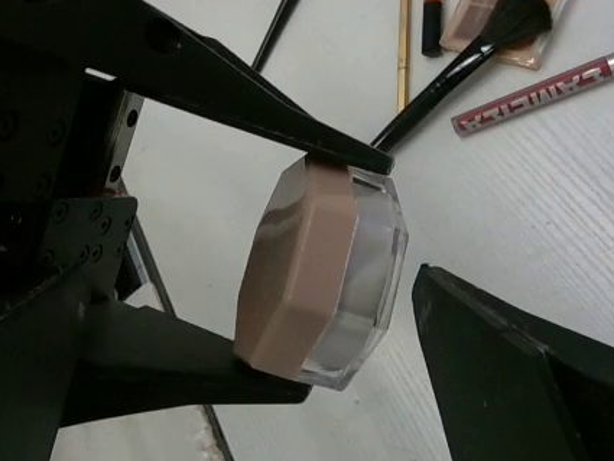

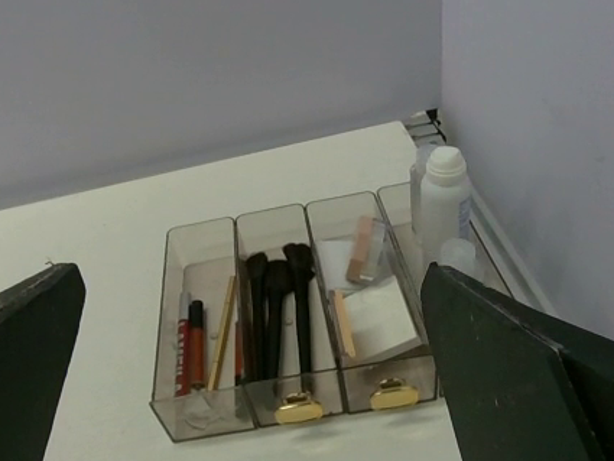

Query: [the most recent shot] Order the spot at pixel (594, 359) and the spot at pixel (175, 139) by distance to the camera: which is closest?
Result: The spot at pixel (594, 359)
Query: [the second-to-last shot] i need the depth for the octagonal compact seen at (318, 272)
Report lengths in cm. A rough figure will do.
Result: Approx. 14 centimetres
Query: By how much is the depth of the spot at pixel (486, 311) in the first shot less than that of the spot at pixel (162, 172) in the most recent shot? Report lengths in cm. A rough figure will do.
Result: 76 centimetres
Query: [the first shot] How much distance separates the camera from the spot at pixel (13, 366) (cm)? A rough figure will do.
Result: Approx. 10 centimetres
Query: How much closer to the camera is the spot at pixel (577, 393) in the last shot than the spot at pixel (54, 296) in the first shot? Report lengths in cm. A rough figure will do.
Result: 4 centimetres
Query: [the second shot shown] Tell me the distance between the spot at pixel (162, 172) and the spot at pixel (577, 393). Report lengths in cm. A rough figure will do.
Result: Approx. 84 centimetres
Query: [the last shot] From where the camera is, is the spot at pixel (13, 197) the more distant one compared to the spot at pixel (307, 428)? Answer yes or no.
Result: Yes
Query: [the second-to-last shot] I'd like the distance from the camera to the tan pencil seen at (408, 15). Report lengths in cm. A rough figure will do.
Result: Approx. 42 centimetres
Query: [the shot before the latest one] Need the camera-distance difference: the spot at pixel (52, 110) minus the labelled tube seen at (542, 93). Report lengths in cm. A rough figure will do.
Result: Approx. -22 centimetres
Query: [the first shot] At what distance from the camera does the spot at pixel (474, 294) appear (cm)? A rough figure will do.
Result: Approx. 12 centimetres
